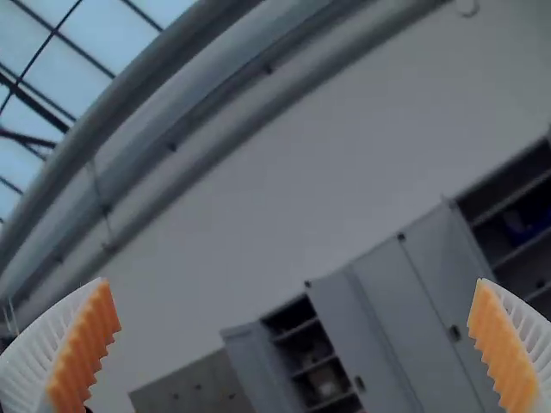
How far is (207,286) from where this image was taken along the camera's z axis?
4852 mm

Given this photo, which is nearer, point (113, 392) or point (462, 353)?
point (462, 353)

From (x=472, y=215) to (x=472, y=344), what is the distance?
3.546 ft

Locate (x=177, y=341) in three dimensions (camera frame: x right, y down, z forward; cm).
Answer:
(-136.1, 139.7, 494.7)

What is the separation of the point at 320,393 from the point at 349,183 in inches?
76.30

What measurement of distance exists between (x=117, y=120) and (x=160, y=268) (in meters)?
1.74

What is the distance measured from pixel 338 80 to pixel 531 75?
1.90 meters

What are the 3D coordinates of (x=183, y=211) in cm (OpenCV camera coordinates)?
(-128.3, -4.2, 509.7)

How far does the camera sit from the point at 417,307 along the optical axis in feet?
11.78

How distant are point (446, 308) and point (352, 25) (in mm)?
2803

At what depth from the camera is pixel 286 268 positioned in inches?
175.07

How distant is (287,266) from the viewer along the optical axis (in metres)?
4.45

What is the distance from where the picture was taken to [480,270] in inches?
125.33

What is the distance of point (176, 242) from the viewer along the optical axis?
5.09 m

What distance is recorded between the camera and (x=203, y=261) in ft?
16.07

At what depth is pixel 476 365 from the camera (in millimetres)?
3296

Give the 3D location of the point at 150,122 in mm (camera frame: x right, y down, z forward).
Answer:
(-1674, -1029, 4971)

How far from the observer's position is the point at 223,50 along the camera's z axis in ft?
15.41

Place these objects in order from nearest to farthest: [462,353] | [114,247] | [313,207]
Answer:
[462,353] → [313,207] → [114,247]

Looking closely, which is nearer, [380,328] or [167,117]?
[380,328]

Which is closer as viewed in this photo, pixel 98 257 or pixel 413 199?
pixel 413 199

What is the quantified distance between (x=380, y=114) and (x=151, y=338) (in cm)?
350.7

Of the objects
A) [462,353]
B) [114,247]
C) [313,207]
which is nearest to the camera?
[462,353]
